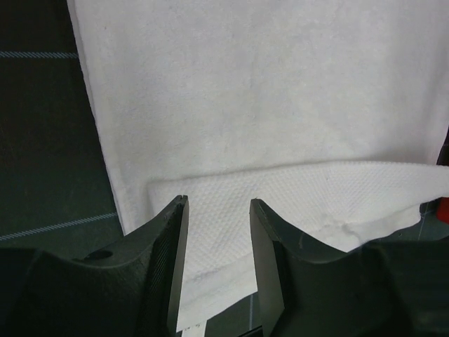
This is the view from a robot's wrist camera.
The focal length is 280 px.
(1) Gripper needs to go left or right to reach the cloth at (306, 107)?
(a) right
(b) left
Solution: (a) right
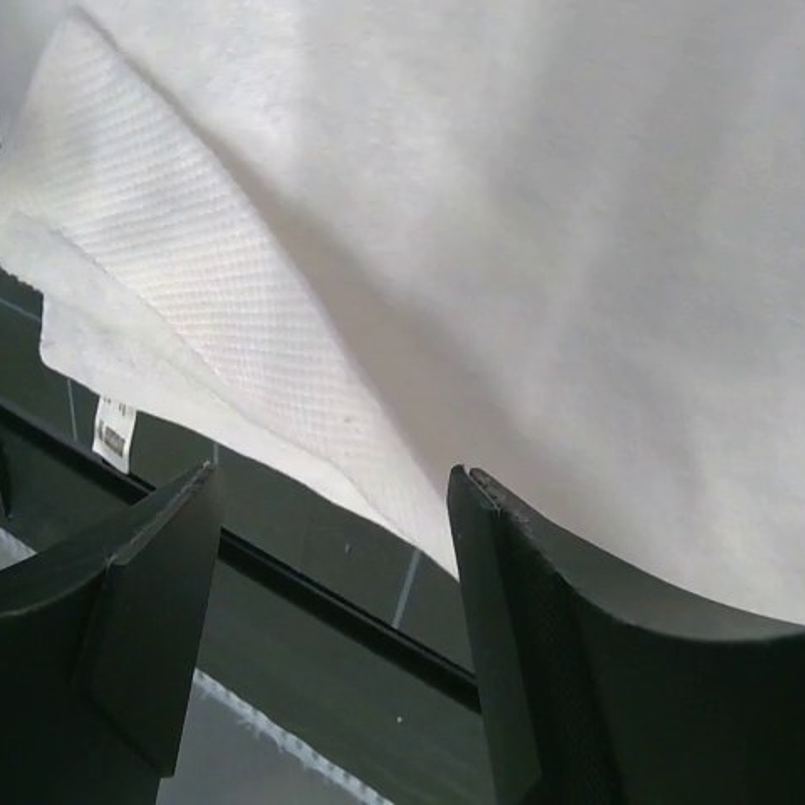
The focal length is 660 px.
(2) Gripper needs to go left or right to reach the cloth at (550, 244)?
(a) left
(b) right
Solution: (b) right
